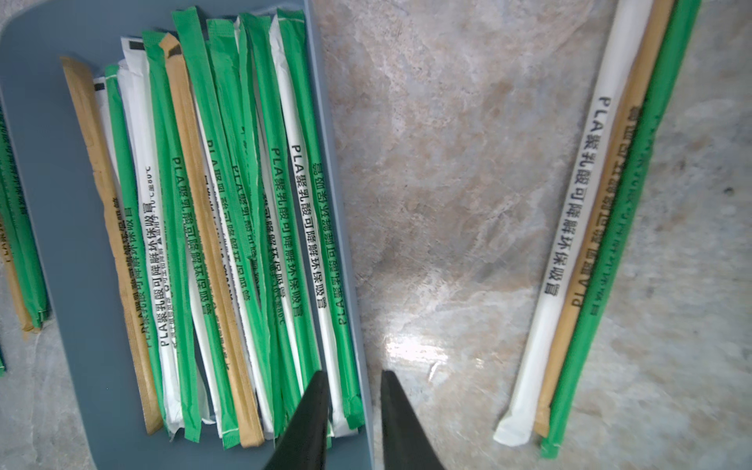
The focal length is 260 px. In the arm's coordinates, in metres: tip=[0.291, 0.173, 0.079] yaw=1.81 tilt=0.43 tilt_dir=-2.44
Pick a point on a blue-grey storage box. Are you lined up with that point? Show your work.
Blue-grey storage box: pixel (76, 28)
Where the gripper would land: (388, 315)
Error right in the image ≈ -0.177 m
Error up in the image ≈ 0.155 m
Image right, in the arm's axes = (cos(yaw), sin(yaw)) = (cos(1.81), sin(1.81)) = (-0.237, 0.972)
Image up, in the arm's axes = (-sin(yaw), cos(yaw)) = (-0.972, -0.237)
Move = error right × image right + error up × image up = -0.177 × (-0.237, 0.972) + 0.155 × (-0.972, -0.237) = (-0.109, -0.209) m
New position = tip + move = (0.291, 0.173) + (-0.109, -0.209) = (0.182, -0.036) m
Distance to move = √((-0.109)² + (-0.209)²) = 0.236 m
Lined up (within 0.02 m)? 0.236 ≥ 0.02, so no
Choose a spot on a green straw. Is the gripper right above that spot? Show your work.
Green straw: pixel (552, 441)
Where the gripper would land: (388, 315)
Error right in the image ≈ 0.092 m
Error up in the image ≈ -0.057 m
Image right, in the arm's axes = (cos(yaw), sin(yaw)) = (cos(1.81), sin(1.81)) = (-0.237, 0.972)
Image up, in the arm's axes = (-sin(yaw), cos(yaw)) = (-0.972, -0.237)
Move = error right × image right + error up × image up = 0.092 × (-0.237, 0.972) + (-0.057) × (-0.972, -0.237) = (0.034, 0.103) m
New position = tip + move = (0.291, 0.173) + (0.034, 0.103) = (0.325, 0.276) m
Distance to move = √(0.034² + 0.103²) = 0.108 m
Lined up (within 0.02 m)? 0.108 ≥ 0.02, so no
